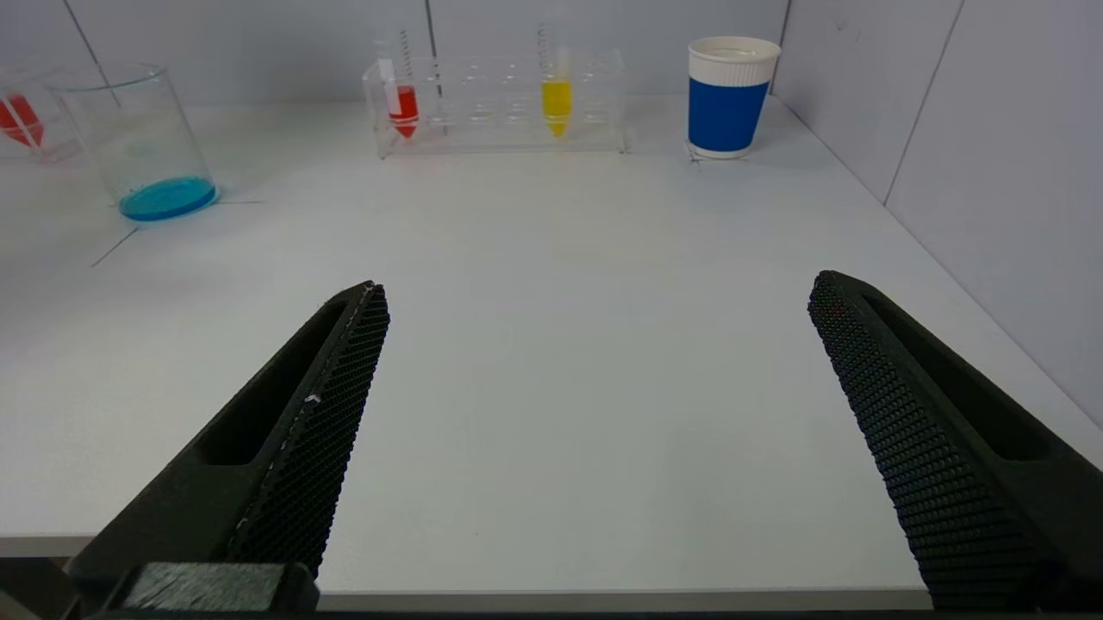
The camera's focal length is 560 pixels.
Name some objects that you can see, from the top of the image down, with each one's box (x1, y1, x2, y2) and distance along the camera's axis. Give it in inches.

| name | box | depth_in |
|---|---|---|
| test tube | [537, 3, 573, 138] | 25.2 |
| test tube | [377, 13, 419, 140] | 22.5 |
| blue white paper cup | [689, 36, 781, 158] | 18.3 |
| clear test tube rack | [363, 50, 626, 158] | 25.2 |
| clear beaker | [49, 63, 217, 221] | 15.9 |

